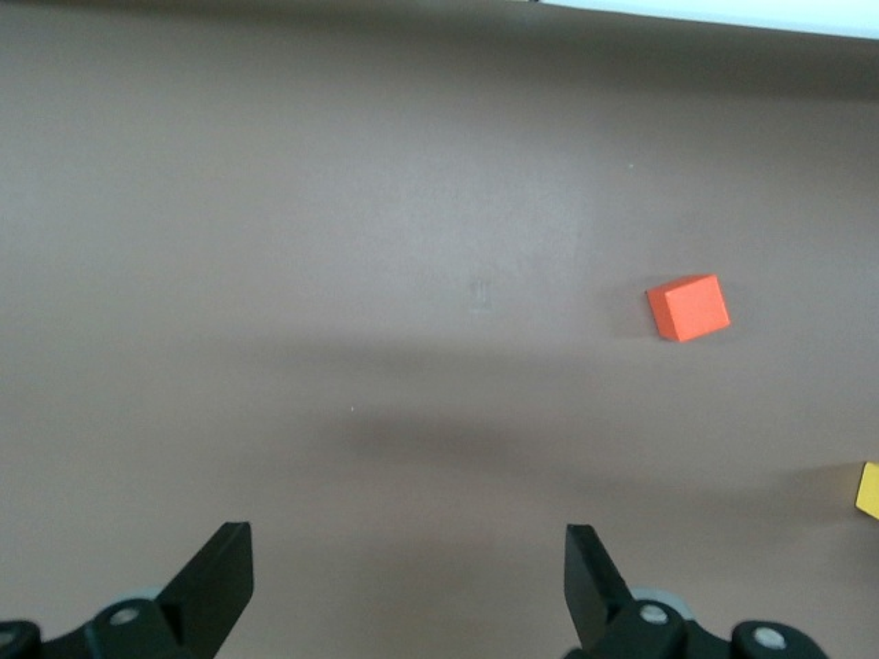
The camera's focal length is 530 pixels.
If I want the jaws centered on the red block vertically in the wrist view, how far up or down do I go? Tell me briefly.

Estimate: 6.1 centimeters up.

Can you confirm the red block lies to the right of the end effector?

yes

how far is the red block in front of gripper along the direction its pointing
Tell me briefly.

Something like 32.8 centimeters.

